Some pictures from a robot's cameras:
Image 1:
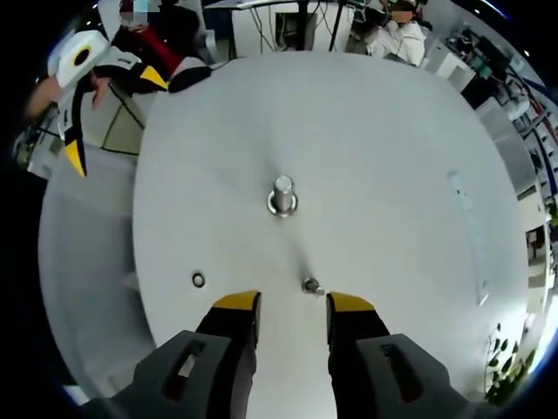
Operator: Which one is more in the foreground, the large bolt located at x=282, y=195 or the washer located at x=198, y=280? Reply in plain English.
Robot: The large bolt, I think.
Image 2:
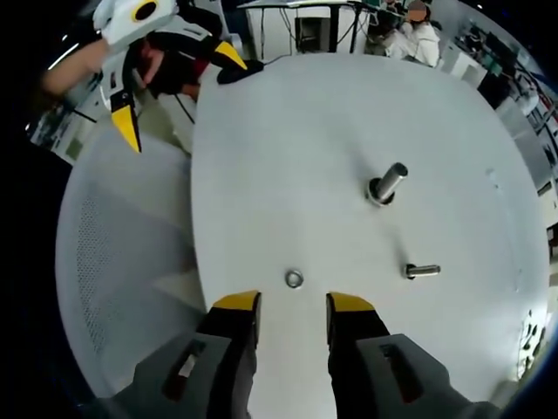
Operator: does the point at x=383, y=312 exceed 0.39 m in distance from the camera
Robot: No.
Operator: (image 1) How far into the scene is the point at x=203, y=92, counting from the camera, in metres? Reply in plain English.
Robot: I'd say 0.297 m.
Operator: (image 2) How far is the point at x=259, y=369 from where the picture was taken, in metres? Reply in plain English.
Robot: Roughly 0.151 m from the viewpoint.
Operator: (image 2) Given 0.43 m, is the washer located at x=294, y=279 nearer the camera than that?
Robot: Yes.
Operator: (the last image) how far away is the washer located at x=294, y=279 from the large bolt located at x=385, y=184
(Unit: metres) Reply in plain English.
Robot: I'd say 0.134 m.
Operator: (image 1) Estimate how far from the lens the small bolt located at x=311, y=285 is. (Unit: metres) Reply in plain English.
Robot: It's 0.198 m away.
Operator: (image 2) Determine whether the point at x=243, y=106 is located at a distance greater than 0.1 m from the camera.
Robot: Yes.
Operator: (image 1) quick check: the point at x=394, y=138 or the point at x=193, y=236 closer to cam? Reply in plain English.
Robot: The nearer one is the point at x=193, y=236.
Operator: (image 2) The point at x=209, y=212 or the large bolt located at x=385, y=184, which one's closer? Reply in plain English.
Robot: That's the large bolt located at x=385, y=184.
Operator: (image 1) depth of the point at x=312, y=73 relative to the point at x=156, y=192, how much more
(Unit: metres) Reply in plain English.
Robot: By about 0.088 m.
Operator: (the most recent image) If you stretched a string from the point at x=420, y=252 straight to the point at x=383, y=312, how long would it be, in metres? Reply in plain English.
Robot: I'd say 0.086 m.
